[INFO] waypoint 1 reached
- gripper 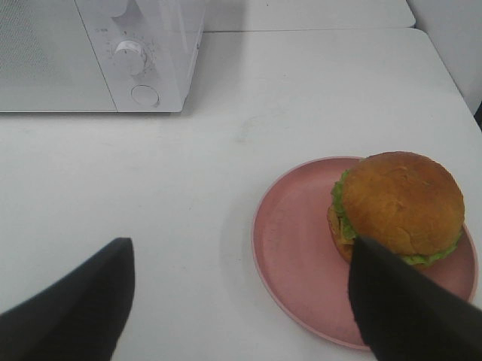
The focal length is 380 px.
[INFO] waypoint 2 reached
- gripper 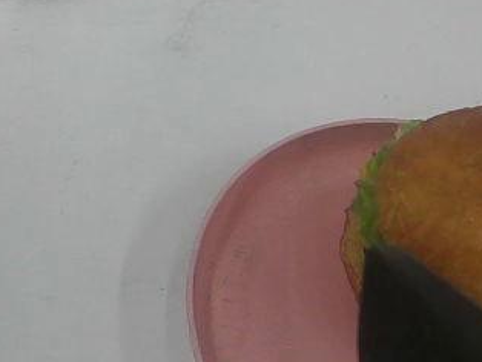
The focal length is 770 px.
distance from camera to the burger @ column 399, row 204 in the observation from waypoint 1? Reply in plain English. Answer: About 31 centimetres.
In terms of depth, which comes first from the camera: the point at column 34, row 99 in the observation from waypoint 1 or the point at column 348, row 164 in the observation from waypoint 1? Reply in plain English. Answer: The point at column 348, row 164 in the observation from waypoint 1 is nearer the lens.
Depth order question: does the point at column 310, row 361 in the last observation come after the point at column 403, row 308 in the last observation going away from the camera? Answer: yep
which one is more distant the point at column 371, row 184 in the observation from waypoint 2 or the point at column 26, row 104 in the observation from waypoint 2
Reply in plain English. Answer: The point at column 26, row 104 in the observation from waypoint 2 is further.
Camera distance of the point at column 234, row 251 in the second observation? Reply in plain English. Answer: It's about 40 centimetres away.
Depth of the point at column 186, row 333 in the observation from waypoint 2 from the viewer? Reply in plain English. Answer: Its depth is about 38 centimetres.
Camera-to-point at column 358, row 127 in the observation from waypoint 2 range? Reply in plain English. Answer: Roughly 43 centimetres.
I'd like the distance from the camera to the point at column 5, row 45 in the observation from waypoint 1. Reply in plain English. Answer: I'd say 46 centimetres.
